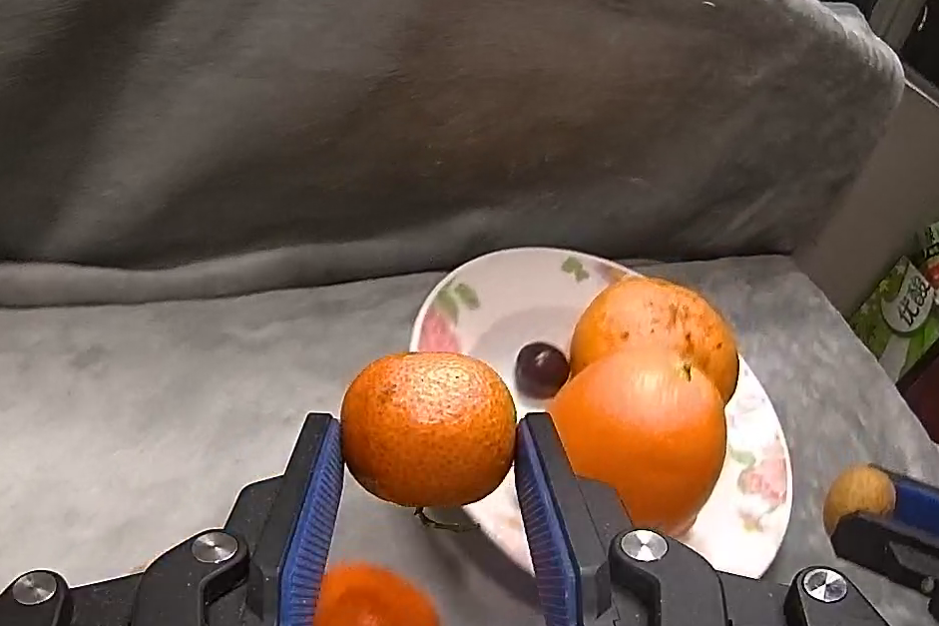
Input: How wide is the small tangerine where the fingers would close on it in inches?
Output: 1.3 inches
Input: Given the small tangerine and the floral plate, return the one closer to the camera.
Output: The small tangerine
Input: How distant is the small tangerine seen at (422, 458) from the dark grape seen at (541, 366) in inches?
Output: 6.1 inches
Input: What depth would a depth sensor at the camera report for the dark grape in inches?
Output: 10.0 inches
